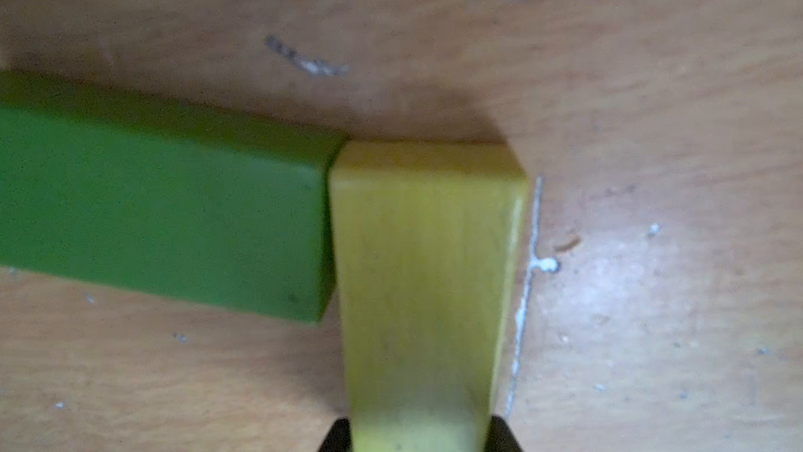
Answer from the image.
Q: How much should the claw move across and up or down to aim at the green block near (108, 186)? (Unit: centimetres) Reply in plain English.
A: 4.5 centimeters left and 6.6 centimeters up to line up with the green block near (108, 186).
